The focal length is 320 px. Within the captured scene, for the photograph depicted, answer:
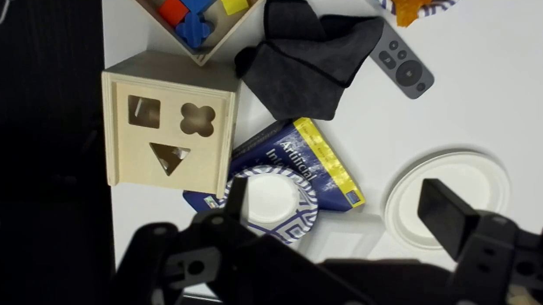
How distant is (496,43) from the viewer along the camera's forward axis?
1.500ft

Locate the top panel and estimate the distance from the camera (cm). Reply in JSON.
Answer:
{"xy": [170, 135], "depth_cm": 37.4}

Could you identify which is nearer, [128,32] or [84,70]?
[128,32]

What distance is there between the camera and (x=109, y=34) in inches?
17.50

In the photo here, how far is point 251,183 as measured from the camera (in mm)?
488

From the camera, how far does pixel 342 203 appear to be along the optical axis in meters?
0.522

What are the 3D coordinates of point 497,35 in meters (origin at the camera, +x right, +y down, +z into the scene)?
(0.320, -0.166, 0.453)

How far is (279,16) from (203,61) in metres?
0.119

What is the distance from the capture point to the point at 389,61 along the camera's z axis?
463 millimetres

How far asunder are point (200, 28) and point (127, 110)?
141 millimetres

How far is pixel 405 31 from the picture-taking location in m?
0.450

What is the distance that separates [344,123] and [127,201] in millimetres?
388

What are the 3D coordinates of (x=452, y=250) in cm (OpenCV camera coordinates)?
(7.4, 4.0, 13.1)

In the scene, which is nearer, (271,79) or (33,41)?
(271,79)

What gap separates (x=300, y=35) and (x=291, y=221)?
0.917 ft

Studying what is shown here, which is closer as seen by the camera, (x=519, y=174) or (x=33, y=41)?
(x=519, y=174)

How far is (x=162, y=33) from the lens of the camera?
0.443 meters

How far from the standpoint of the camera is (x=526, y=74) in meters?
0.477

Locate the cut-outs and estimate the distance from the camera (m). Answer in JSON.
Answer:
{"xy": [144, 112], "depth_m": 0.400}
